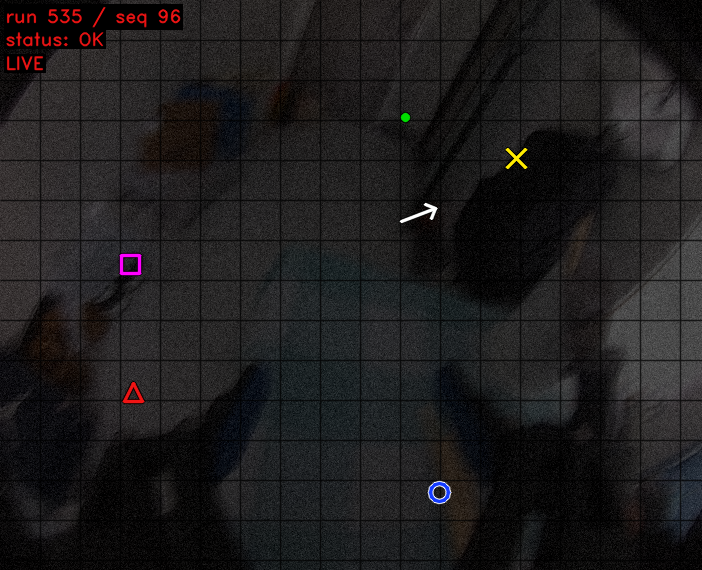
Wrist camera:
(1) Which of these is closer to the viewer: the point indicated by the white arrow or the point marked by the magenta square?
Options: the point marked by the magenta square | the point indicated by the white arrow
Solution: the point marked by the magenta square
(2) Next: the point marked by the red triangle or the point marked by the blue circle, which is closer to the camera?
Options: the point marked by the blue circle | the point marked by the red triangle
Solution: the point marked by the blue circle
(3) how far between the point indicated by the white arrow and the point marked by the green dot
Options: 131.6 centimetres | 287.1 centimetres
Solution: 131.6 centimetres
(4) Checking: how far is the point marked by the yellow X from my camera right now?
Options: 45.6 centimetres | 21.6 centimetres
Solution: 45.6 centimetres
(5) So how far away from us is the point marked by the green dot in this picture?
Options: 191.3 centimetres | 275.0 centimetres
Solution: 191.3 centimetres
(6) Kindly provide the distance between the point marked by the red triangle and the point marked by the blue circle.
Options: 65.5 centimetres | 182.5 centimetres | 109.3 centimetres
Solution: 65.5 centimetres
